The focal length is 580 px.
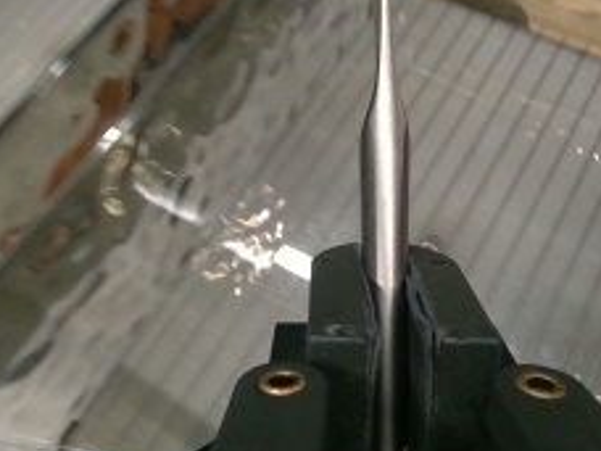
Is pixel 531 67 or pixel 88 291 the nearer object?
pixel 88 291

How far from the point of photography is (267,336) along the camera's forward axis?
19.8 cm

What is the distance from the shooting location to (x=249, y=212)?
22.0cm

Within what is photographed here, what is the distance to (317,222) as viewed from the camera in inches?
8.48

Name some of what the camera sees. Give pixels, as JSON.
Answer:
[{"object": "thin metal utensil", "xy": [383, 156]}]

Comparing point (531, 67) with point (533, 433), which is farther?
point (531, 67)

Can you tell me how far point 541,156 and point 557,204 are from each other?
21mm

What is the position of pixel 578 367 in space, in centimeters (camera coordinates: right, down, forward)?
(9.2, 4.7, 18.3)

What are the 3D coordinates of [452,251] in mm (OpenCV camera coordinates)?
(55, 10, 205)

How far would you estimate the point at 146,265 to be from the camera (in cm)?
21.4

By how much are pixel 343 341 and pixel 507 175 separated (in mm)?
163

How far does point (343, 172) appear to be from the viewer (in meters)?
0.224

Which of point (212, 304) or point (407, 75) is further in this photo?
point (407, 75)

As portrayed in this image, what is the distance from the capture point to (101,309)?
208 mm

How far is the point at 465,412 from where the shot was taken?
0.074m

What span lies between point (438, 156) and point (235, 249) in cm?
8.6

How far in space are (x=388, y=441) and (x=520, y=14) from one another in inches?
8.77

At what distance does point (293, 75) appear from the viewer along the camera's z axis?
24.6 cm
